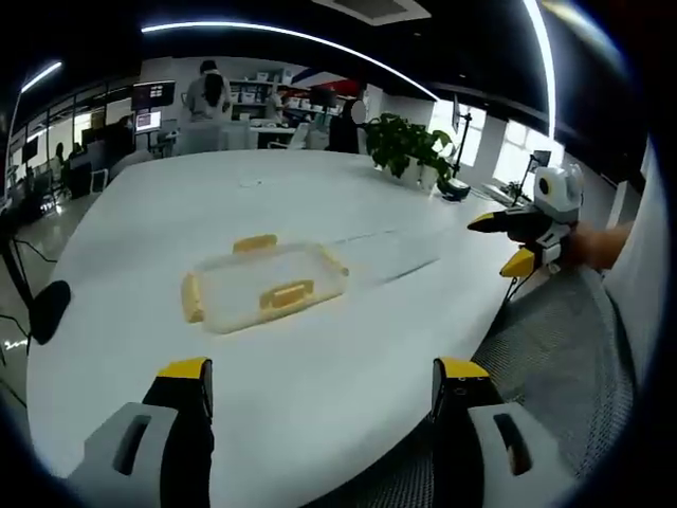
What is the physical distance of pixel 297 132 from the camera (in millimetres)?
2547

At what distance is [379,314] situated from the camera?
0.829 feet

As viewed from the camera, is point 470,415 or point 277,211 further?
point 277,211

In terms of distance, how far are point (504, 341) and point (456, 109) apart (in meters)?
2.428

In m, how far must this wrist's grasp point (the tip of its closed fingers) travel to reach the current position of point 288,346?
0.090

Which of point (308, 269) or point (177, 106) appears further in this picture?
point (177, 106)

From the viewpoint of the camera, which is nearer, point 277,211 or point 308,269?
point 308,269

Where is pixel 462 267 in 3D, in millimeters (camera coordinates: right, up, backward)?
(253, -19, -386)

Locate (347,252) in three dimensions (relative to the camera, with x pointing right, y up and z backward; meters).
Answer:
(0.022, 0.008, -0.351)

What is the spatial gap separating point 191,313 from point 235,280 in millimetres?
70

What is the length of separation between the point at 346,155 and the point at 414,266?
1.081 m

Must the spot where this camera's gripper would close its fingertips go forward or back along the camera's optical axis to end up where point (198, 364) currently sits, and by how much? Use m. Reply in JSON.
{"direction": "back", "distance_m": 0.039}

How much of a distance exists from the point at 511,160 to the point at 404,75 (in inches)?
119.51

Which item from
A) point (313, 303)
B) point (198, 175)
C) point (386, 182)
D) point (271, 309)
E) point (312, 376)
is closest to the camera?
point (312, 376)

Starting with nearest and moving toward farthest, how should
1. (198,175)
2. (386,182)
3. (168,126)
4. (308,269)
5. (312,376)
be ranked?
1. (312,376)
2. (308,269)
3. (198,175)
4. (386,182)
5. (168,126)

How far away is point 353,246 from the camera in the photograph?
1.211 feet

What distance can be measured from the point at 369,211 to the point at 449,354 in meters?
0.377

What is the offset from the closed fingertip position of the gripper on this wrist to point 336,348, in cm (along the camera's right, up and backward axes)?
(0.6, -3.8, -8.2)

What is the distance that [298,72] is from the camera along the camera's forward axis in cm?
335.3

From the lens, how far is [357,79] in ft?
12.743

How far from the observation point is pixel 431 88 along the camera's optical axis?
381.3 centimetres

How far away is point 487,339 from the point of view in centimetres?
24.4

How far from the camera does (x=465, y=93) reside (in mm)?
3349

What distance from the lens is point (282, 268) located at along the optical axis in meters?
0.289

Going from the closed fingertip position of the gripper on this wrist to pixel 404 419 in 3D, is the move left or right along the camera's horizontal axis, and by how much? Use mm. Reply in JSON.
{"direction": "right", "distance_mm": 65}

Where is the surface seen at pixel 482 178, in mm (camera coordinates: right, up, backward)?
(3158, 1665, -3739)

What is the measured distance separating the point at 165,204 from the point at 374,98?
6054 millimetres
